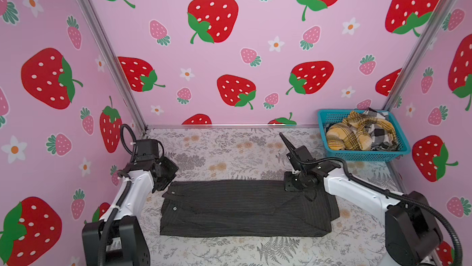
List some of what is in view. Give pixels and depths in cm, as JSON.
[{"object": "yellow plaid shirt", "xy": [352, 133], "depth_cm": 107.3}, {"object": "teal plastic basket", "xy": [348, 134], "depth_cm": 106.0}]
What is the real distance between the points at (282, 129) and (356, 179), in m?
0.69
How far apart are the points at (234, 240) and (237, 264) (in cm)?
8.1
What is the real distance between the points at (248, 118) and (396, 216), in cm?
87.0
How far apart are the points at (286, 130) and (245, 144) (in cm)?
22.5
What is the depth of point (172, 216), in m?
0.92
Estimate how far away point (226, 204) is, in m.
0.95
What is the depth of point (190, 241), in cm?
87.9
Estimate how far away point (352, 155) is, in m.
1.05
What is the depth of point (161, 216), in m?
0.93
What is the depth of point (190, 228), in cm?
90.9
